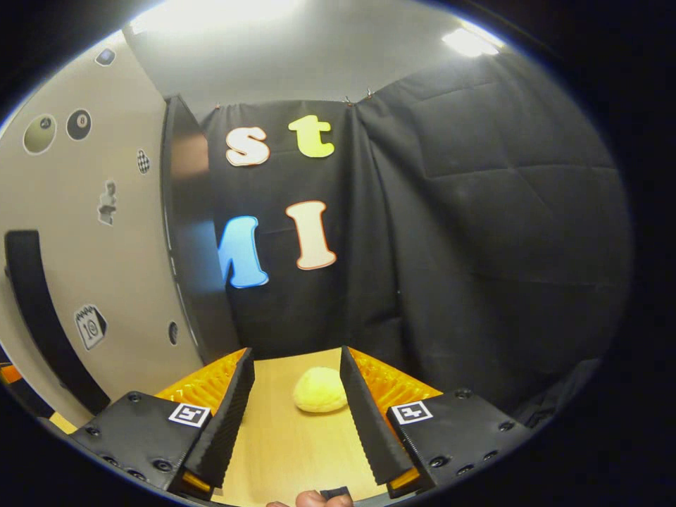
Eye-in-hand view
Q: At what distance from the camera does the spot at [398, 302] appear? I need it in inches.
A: I'd estimate 12.3 inches.
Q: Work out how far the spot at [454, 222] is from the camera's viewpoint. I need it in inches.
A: The camera is 9.5 inches from the spot at [454, 222].
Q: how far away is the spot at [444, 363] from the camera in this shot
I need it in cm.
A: The depth is 24.7 centimeters.
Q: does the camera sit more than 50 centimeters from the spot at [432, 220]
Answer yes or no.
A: no
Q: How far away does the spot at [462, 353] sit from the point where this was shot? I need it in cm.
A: About 23.2 centimeters.
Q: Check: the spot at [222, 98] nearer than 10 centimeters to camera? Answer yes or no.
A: no
